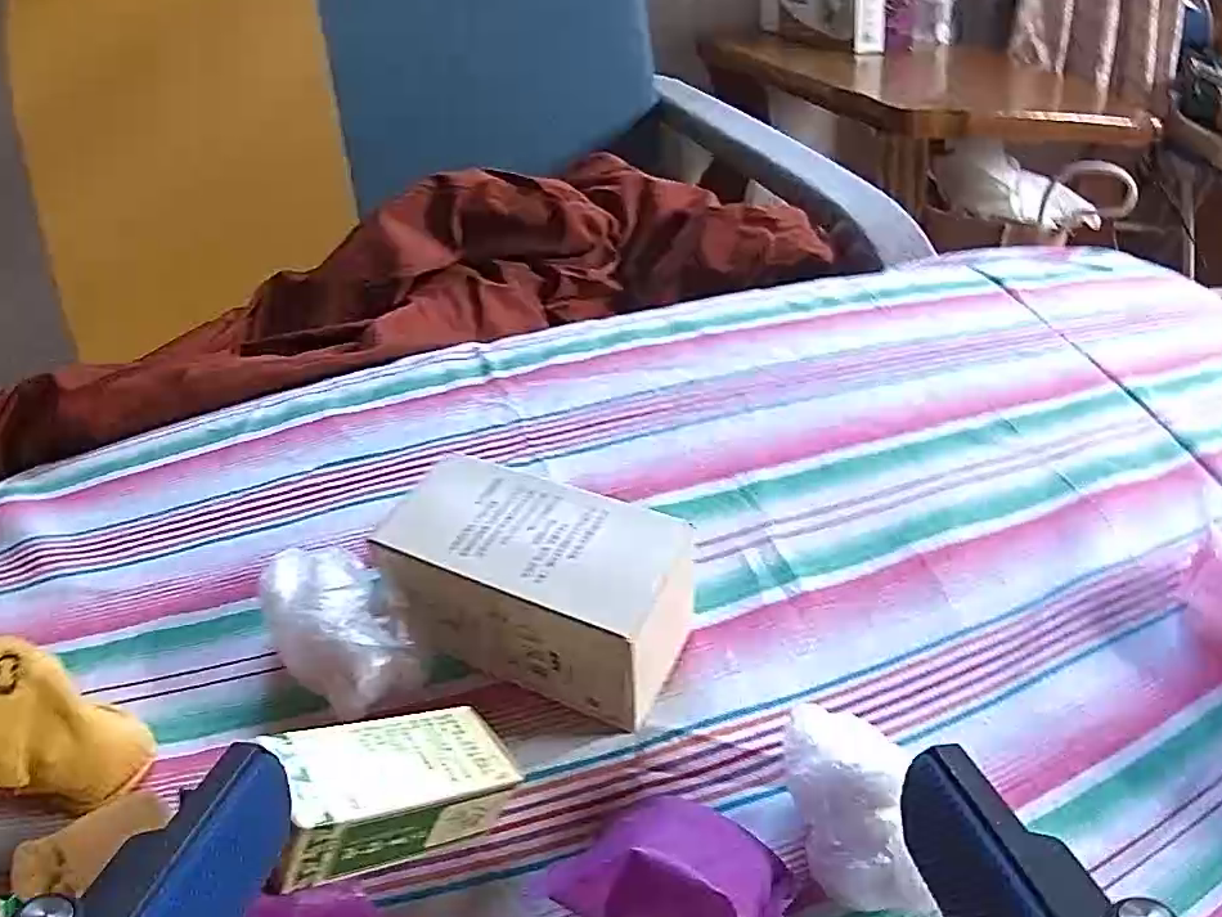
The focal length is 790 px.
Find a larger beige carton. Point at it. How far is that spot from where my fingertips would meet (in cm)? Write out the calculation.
Where the fingertips would meet: at (600, 739), depth: about 12.9 cm
Larger beige carton: at (557, 588), depth: about 22.7 cm
Forward = object depth - fingertip depth = 22.7 - 12.9 = 9.8 cm
Right of the fingertips: about -1.2 cm
Down from the fingertips: about -1.7 cm
Total distance = sqrt(forward^2 + right^2 + down^2) = sqrt(9.8^2 + (-1.2)^2 + (-1.7)^2) = 10.0 cm
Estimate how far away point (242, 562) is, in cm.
31.1
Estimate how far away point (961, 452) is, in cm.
33.6
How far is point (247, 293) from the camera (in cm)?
81.7
